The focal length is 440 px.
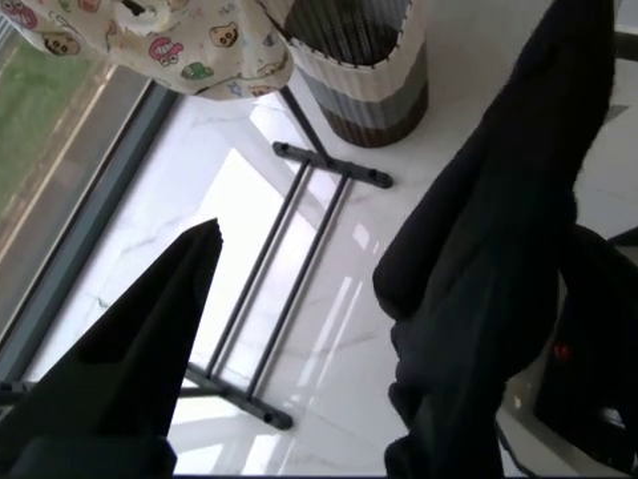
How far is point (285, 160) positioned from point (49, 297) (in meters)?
0.797

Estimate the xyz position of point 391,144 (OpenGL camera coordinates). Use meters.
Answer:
(0.206, 0.268, -1.220)

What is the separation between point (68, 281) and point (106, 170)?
36.1 centimetres

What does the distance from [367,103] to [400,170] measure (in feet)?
1.000

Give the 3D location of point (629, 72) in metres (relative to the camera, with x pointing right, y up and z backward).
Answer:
(0.824, 0.444, -1.092)

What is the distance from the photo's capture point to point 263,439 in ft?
3.576

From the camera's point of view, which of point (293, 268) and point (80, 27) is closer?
point (80, 27)

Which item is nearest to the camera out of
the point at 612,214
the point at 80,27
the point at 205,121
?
the point at 80,27

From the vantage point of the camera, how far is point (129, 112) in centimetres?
145.6

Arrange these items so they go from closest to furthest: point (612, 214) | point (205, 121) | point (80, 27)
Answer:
point (80, 27)
point (612, 214)
point (205, 121)

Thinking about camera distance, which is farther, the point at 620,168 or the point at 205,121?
the point at 205,121

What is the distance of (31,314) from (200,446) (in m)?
0.645

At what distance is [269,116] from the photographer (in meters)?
1.357

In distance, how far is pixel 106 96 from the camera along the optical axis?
138.0 centimetres

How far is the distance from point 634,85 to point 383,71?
74.0 centimetres

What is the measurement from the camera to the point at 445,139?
1203 millimetres

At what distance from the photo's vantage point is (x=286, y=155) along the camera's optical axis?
1.268 meters

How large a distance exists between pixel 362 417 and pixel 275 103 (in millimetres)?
940

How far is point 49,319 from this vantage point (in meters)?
1.332

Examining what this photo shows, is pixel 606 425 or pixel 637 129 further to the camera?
pixel 637 129

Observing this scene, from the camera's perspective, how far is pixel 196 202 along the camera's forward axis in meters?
1.337

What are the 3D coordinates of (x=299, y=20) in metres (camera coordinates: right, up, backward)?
(-0.050, 0.578, -1.153)

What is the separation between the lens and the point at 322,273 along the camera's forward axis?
117.8cm
